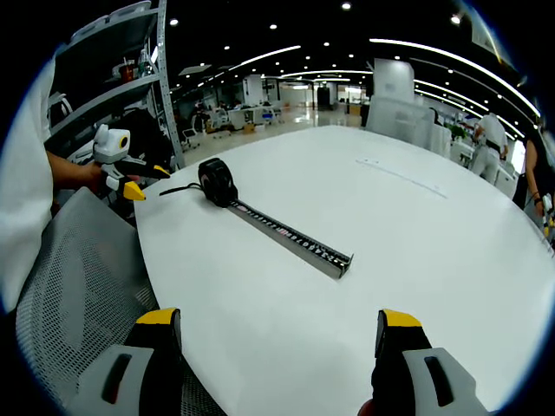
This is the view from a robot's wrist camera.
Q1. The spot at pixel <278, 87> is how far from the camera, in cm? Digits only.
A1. 480.8

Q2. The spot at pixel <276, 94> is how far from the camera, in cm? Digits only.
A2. 488.5

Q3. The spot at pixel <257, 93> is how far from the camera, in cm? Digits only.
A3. 473.7

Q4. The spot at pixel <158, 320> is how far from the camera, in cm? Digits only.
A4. 8.2

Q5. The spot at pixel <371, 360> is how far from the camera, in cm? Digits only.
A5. 11.8

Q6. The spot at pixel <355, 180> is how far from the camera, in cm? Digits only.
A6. 37.6

